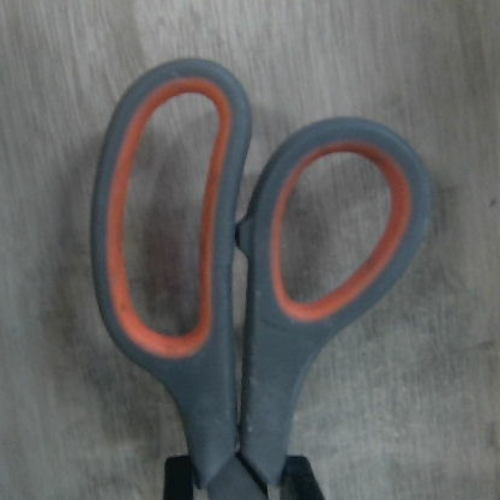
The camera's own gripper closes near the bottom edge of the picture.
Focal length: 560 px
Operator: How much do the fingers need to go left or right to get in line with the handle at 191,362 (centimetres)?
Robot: Left by 1.3 centimetres
